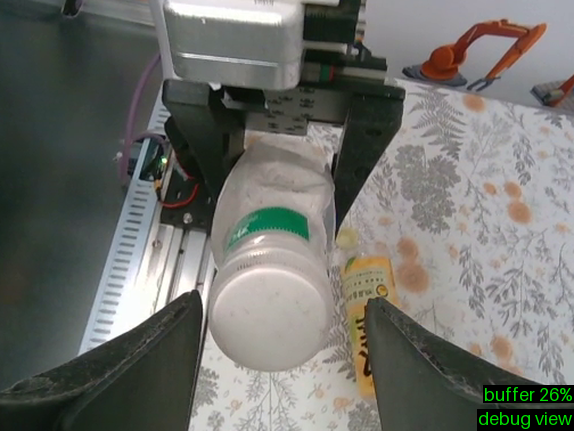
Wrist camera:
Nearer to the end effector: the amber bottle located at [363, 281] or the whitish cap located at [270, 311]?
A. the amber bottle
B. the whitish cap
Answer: B
